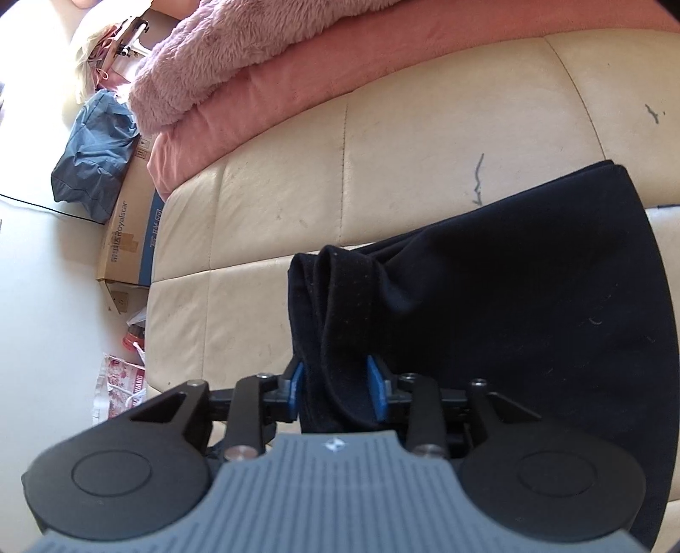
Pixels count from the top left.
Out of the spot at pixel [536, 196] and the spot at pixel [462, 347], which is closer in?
spot at pixel [536, 196]
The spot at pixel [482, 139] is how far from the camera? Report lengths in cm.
18.2
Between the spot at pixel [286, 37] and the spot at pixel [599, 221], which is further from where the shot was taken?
spot at pixel [286, 37]
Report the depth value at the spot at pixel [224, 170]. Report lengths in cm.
37.7
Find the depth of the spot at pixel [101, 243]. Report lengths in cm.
97.5
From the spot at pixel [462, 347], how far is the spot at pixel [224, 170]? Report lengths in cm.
36.6
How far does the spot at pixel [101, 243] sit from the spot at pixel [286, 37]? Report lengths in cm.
112.7
